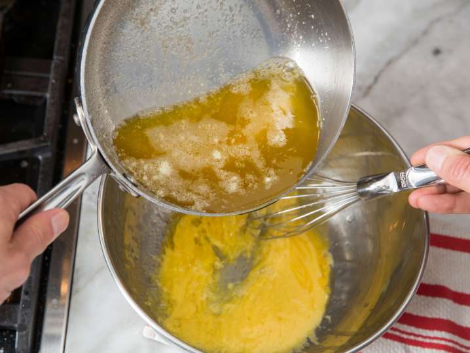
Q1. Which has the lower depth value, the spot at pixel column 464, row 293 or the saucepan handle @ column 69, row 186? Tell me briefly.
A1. The saucepan handle @ column 69, row 186 is closest.

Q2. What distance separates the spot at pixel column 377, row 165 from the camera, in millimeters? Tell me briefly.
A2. Roughly 680 mm.

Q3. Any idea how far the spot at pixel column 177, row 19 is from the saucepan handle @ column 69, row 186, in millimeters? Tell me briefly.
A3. They're about 160 mm apart.

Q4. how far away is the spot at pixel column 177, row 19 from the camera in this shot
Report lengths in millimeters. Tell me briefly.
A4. Estimated at 583 mm.

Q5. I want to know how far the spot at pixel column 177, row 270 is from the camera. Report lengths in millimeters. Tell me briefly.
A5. It's roughly 666 mm from the lens.

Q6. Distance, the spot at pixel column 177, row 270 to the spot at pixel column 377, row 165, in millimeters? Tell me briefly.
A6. It comes to 203 mm.

